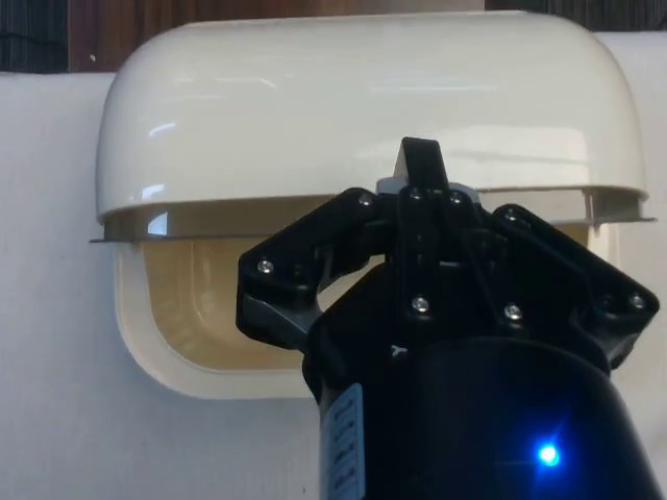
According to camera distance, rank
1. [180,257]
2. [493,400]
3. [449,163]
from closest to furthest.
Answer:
[493,400]
[449,163]
[180,257]

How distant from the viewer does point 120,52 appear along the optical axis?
1.957 ft

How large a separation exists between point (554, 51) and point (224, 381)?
293mm

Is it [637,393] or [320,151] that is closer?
[320,151]

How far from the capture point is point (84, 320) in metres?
0.58

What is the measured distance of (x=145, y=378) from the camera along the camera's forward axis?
57.8 cm

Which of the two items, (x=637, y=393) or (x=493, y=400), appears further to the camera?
(x=637, y=393)

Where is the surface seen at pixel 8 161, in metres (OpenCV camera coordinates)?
(-0.294, -0.089, 0.576)

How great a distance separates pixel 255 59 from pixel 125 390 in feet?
1.17

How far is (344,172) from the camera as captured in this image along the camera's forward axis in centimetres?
33.4

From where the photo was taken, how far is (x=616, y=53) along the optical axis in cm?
56.7

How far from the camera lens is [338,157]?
335 millimetres

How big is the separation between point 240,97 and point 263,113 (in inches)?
0.60

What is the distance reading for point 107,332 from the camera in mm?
578

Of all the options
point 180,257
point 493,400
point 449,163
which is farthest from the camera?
point 180,257

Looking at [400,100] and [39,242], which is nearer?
[400,100]

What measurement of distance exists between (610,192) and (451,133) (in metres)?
0.10

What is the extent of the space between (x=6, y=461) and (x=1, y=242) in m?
0.20

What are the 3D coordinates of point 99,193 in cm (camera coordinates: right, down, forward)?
(-12.9, -3.7, 34.8)

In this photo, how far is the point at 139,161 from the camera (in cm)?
33.6

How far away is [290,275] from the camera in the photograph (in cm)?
15.5

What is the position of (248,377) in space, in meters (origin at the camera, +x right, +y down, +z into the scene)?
(-0.060, 0.080, 0.438)

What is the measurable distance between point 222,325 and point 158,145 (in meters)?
0.26
